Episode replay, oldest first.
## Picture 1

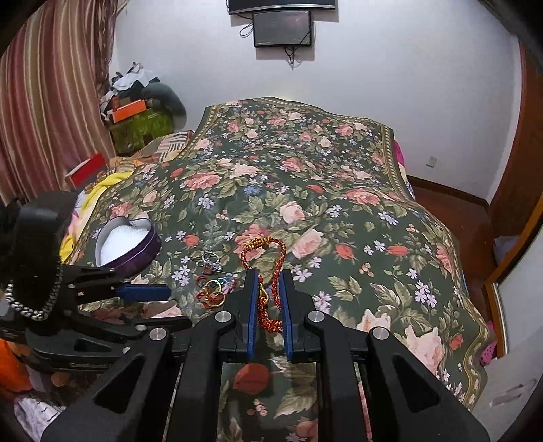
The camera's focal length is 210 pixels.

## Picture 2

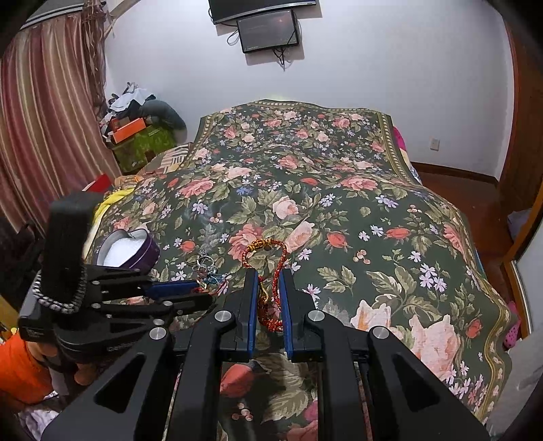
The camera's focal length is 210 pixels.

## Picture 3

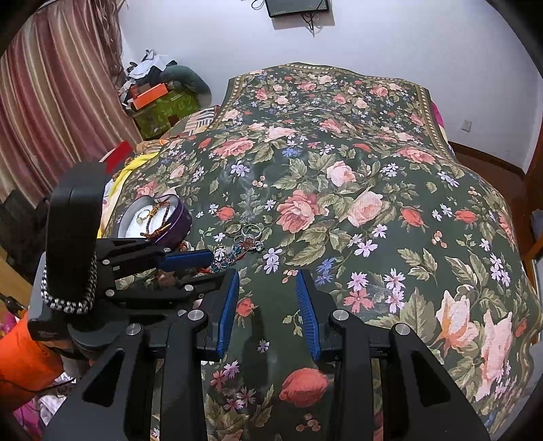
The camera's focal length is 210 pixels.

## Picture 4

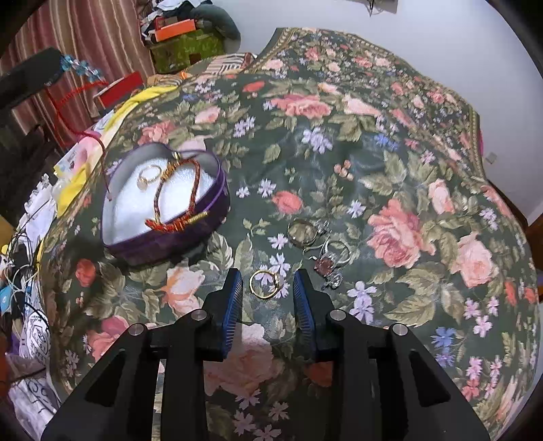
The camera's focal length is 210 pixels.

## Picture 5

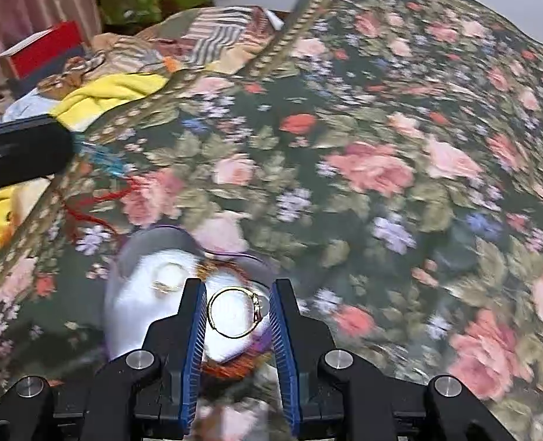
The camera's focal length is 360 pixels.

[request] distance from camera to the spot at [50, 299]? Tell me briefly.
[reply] Maybe 20.6 centimeters.
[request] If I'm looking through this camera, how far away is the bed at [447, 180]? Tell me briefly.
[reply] Depth: 25.3 centimeters.
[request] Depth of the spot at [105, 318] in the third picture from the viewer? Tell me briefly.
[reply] That's 9.2 centimeters.
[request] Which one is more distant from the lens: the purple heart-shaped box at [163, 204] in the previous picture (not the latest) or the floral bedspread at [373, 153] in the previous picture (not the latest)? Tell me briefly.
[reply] It would be the floral bedspread.
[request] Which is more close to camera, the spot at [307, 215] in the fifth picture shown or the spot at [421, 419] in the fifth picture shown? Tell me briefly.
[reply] The spot at [421, 419] in the fifth picture shown sits closer.
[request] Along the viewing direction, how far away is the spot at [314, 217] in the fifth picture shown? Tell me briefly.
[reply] I'd estimate 24.2 centimeters.
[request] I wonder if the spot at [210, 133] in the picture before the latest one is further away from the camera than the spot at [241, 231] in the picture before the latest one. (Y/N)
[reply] Y
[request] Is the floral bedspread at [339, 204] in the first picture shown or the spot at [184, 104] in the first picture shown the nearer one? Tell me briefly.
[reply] The floral bedspread at [339, 204] in the first picture shown is nearer the lens.
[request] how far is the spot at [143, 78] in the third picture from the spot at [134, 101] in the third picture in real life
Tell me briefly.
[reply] Around 20.8 centimeters.
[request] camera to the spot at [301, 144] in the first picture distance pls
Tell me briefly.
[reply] Roughly 62.3 centimeters.
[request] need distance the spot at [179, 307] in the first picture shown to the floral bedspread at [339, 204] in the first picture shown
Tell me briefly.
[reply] approx 22.7 centimeters
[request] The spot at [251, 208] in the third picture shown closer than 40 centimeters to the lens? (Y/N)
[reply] Y
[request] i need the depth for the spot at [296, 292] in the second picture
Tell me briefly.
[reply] Estimated at 9.5 centimeters.
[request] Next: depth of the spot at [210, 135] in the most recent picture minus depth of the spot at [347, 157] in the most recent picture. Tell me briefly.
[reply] The spot at [210, 135] in the most recent picture is 4.7 centimeters farther back.
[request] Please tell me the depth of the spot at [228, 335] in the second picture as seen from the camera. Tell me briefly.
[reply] Estimated at 7.1 centimeters.
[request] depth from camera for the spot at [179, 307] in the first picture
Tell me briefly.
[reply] Somewhere near 20.3 centimeters.
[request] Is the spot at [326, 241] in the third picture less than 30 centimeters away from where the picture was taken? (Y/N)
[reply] Y
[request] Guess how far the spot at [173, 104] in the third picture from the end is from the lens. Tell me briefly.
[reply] Depth: 136.2 centimeters.
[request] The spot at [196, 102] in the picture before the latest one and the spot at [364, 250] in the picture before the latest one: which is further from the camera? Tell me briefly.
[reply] The spot at [196, 102] in the picture before the latest one is further away.
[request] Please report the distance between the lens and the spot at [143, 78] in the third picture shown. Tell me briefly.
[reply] Roughly 113.1 centimeters from the viewpoint.
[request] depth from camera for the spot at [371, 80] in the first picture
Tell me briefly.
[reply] I'd say 103.9 centimeters.
